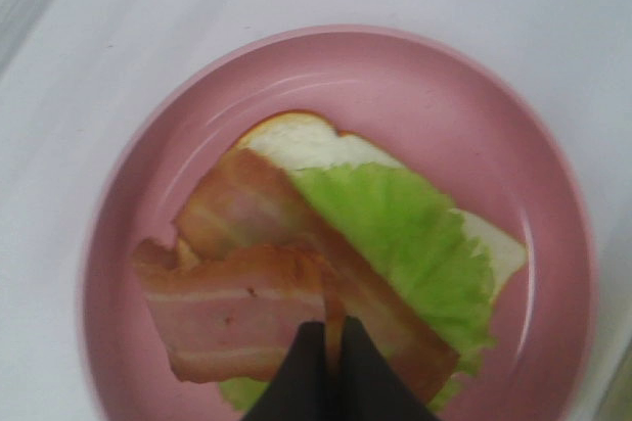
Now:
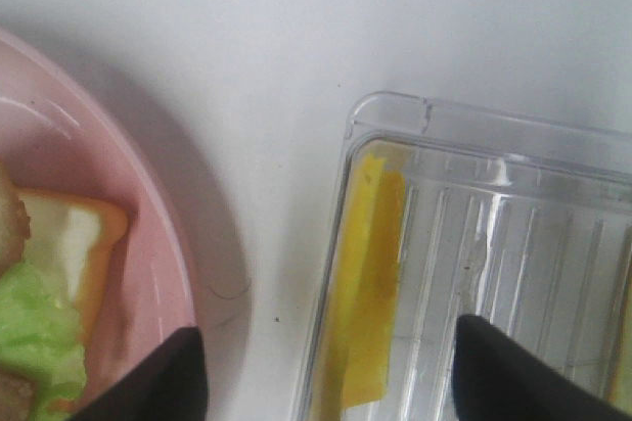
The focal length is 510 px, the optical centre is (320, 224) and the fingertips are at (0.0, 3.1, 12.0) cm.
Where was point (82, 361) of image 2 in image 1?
[482, 350]
